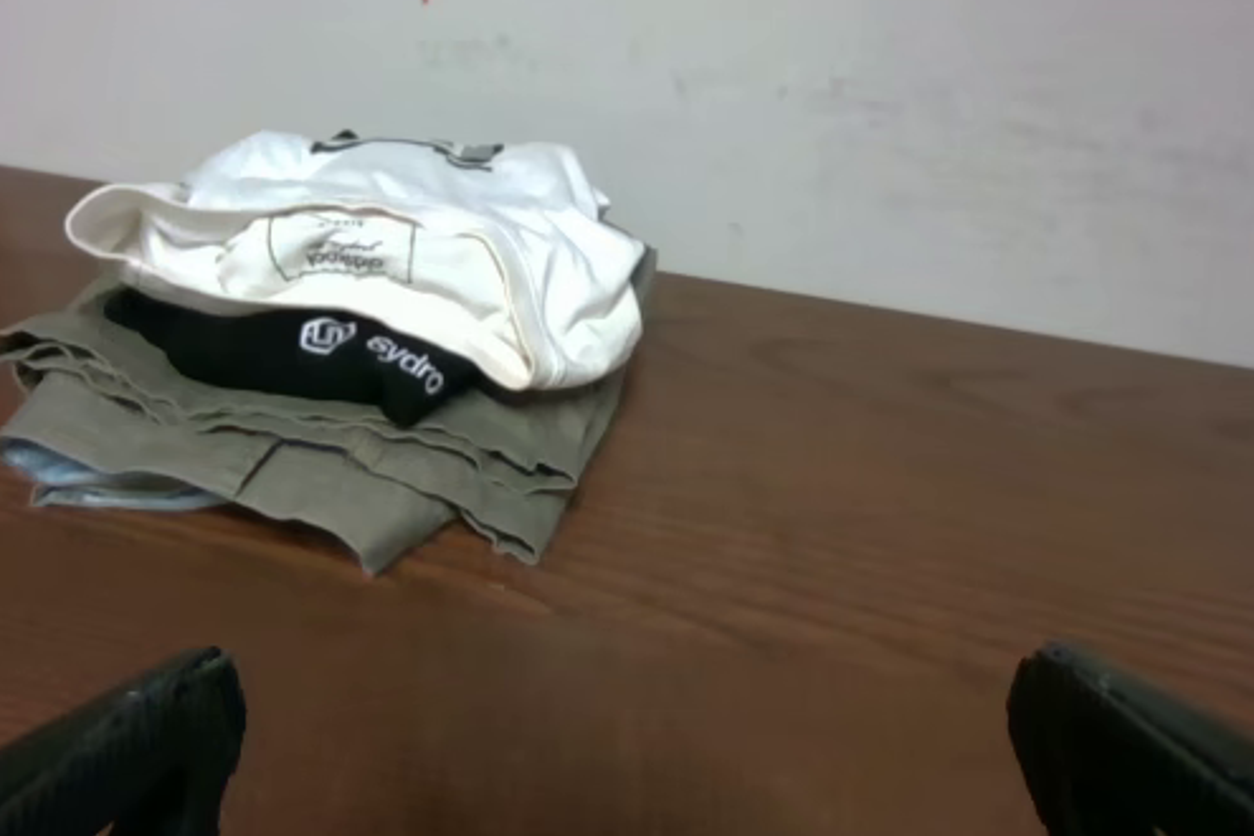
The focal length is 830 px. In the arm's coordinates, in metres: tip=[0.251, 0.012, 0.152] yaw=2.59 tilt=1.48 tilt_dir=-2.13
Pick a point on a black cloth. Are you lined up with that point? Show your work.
Black cloth: at (325, 355)
Spot straight below the gripper: below the picture
Offset right in the picture ≈ -0.111 m
Offset up in the picture ≈ 0.226 m
Picture right, in the arm's axes = (cos(yaw), sin(yaw)) = (cos(2.59), sin(2.59)) = (-0.852, 0.524)
Picture up, in the arm's axes = (-sin(yaw), cos(yaw)) = (-0.524, -0.852)
Move = offset right · picture right + offset up · picture up = -0.111 · (-0.852, 0.524) + 0.226 · (-0.524, -0.852) = (-0.024, -0.251) m
Goal = tip + move = (0.251, 0.012) + (-0.024, -0.251) = (0.227, -0.239) m
Length of the move = √((-0.024)² + (-0.251)²) = 0.252 m
Lined up (within 0.02 m)? 0.252 ≥ 0.02, so no
